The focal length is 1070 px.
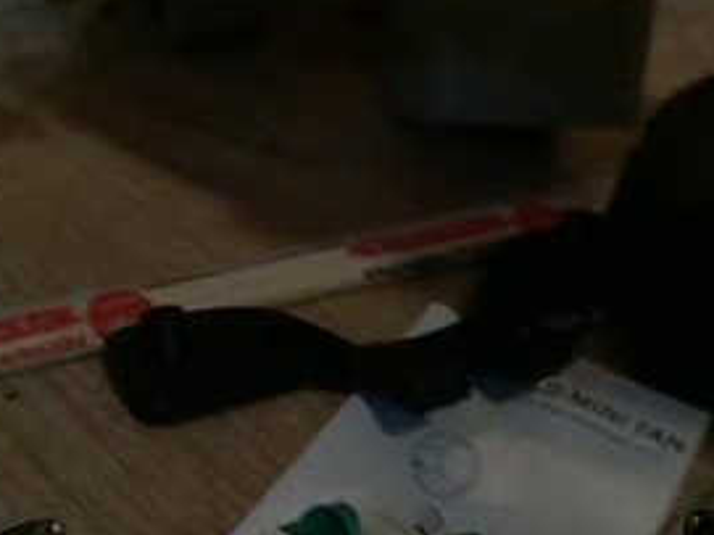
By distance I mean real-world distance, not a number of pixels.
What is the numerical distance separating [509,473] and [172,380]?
51 mm

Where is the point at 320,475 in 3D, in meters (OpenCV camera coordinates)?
(-0.005, 0.030, 0.151)

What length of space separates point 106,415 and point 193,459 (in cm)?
1.6

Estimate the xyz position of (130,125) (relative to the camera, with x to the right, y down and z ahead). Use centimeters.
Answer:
(-4.5, -2.8, 21.7)

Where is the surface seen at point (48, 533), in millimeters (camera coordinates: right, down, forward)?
(-29, 25, 97)

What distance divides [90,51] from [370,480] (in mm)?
128

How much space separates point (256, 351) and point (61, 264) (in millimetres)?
41

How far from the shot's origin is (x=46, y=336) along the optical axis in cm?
16.5

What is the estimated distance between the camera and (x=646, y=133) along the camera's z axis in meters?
0.184

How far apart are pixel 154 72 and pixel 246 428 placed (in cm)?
10.2

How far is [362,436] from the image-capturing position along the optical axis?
0.158 meters

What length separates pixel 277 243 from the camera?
0.646ft

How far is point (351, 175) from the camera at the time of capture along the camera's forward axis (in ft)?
0.705

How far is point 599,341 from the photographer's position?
0.177m

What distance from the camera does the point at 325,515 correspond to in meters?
0.140

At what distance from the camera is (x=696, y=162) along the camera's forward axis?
0.565 feet

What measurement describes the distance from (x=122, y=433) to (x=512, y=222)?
3.38 inches

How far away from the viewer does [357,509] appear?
0.474ft
